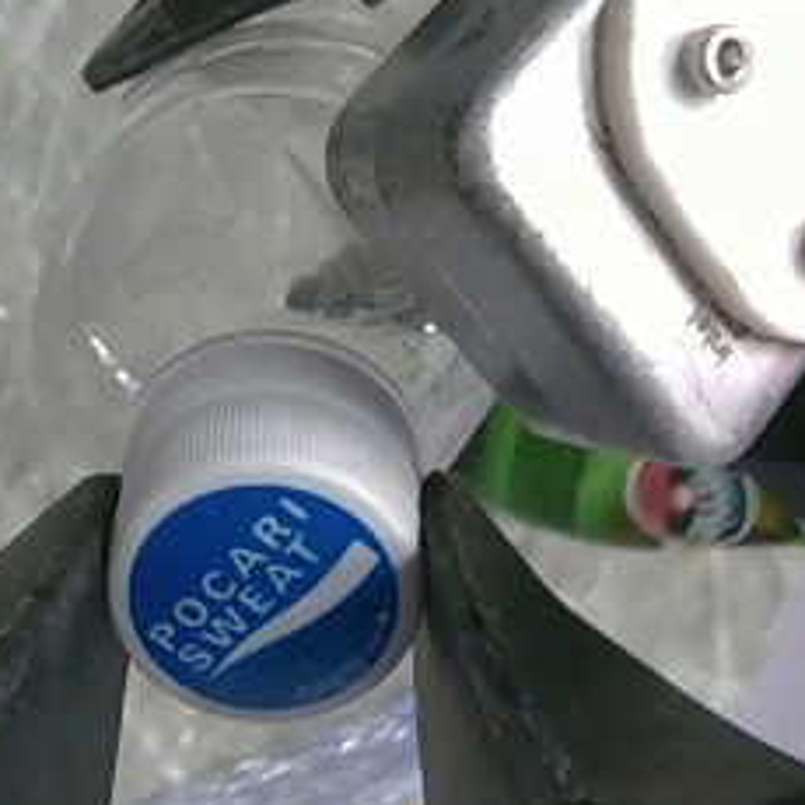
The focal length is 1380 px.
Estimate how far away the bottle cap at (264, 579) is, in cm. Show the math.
True span ≈ 3.8 cm
Edges: (264, 334), (264, 719)
Span in pixels = 719 - 334 = 385 px
Depth = focal length * true span / span in pixels = 1380 * 3.8 / 385 = 13.6 cm
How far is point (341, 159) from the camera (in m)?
0.125
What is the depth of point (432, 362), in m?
0.151
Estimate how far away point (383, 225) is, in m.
0.123
